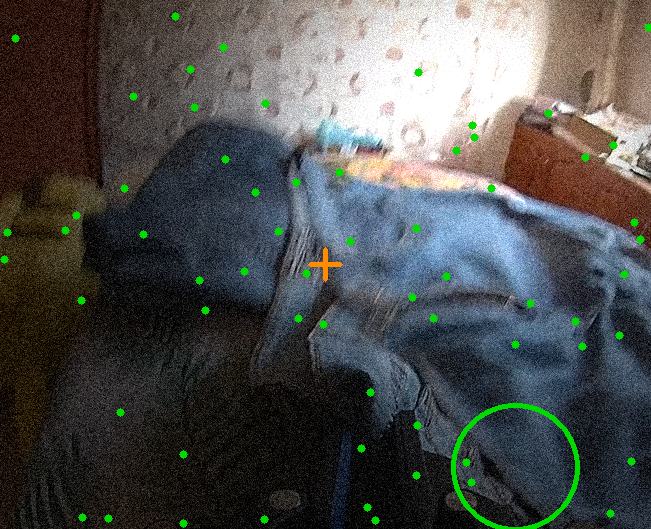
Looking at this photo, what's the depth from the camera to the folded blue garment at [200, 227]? 27.6 centimetres
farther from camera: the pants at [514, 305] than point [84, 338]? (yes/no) yes
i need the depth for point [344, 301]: 26.0 centimetres
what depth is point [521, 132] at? 206.4 centimetres
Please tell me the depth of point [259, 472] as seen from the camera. 16.9 centimetres
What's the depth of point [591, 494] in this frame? 14.5 centimetres
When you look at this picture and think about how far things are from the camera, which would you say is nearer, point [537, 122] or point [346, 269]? point [346, 269]
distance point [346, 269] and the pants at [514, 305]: 12.6 centimetres
